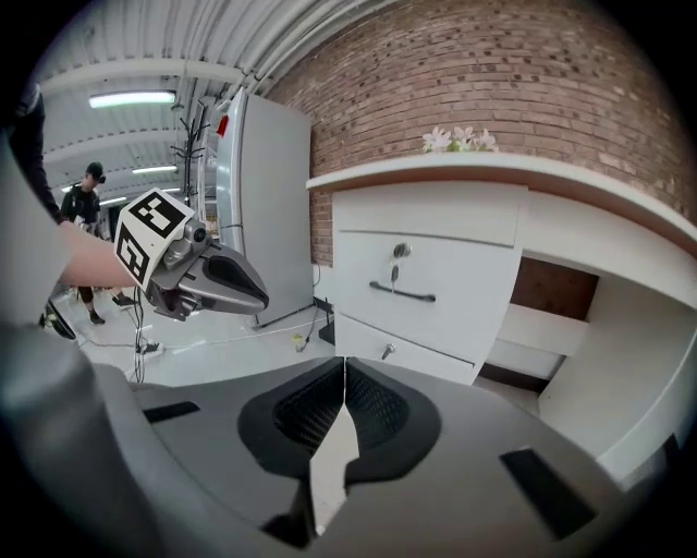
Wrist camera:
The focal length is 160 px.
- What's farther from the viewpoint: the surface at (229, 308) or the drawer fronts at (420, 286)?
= drawer fronts at (420, 286)
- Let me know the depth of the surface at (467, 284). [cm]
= 20.6
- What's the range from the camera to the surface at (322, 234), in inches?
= 48.3
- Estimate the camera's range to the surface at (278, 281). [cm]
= 109.3
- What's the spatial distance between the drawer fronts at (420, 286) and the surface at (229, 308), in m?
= 0.272
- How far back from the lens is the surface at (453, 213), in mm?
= 199
